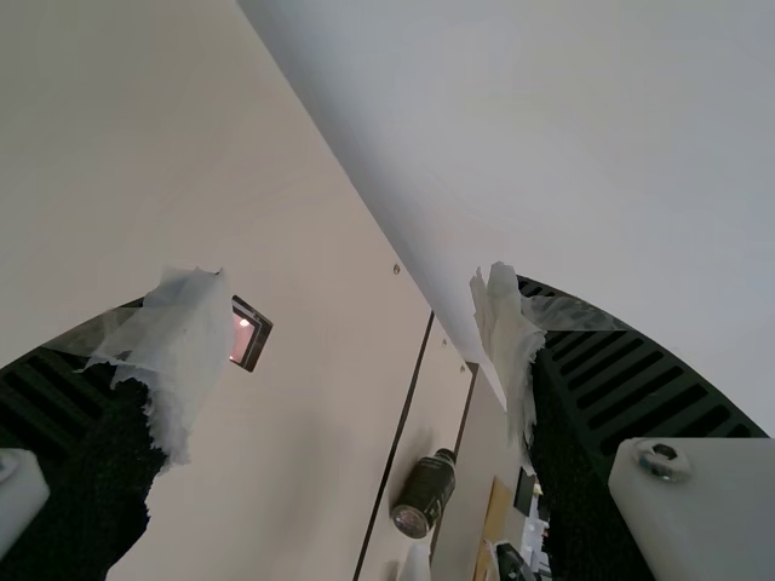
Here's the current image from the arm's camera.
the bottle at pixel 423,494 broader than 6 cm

yes

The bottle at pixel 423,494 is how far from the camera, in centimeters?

74.8 cm

